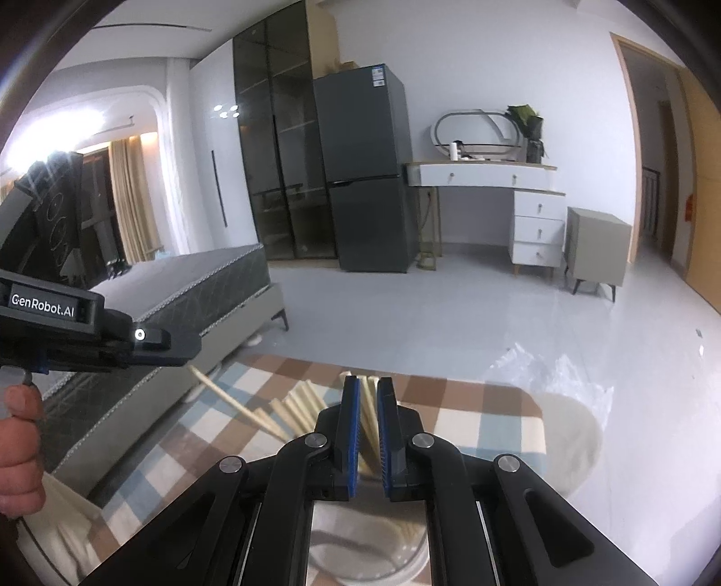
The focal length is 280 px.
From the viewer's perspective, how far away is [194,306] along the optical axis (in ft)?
2.772

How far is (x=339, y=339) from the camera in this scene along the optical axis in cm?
123.2

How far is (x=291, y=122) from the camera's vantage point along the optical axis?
1.618 m

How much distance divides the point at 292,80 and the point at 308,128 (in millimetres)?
444

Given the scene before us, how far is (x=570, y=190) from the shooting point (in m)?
1.459

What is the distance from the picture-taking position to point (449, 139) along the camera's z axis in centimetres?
165.5

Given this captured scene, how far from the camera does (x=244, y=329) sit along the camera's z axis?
1062 millimetres

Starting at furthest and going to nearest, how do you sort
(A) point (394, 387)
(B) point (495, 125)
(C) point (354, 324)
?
(B) point (495, 125) > (C) point (354, 324) > (A) point (394, 387)

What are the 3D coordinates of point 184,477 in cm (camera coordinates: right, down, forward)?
(-27.2, 24.5, 29.5)

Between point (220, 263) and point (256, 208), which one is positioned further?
point (256, 208)

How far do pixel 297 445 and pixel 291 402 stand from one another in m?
0.115

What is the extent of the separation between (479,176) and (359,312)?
1043mm

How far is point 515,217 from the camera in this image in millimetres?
1417

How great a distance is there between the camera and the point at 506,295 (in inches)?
56.17

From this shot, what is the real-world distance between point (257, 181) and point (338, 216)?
849 mm

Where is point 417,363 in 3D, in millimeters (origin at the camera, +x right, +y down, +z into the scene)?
(191, 190, 1029)

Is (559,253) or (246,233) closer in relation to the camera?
(559,253)
